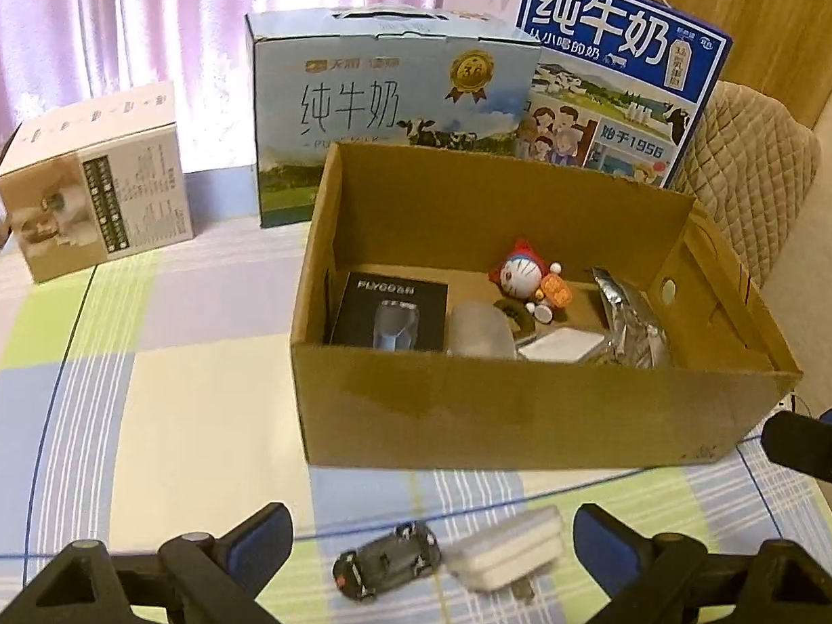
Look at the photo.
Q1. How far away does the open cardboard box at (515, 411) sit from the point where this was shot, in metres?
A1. 0.287 metres

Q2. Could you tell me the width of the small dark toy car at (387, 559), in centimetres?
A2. 3.2 centimetres

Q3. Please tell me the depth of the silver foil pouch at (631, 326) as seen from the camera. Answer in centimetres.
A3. 41.1 centimetres

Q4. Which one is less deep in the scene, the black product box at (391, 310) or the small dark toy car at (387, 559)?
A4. The small dark toy car

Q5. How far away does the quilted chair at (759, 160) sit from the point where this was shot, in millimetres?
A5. 644 millimetres

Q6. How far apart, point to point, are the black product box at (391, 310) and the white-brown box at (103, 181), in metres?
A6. 0.291 metres

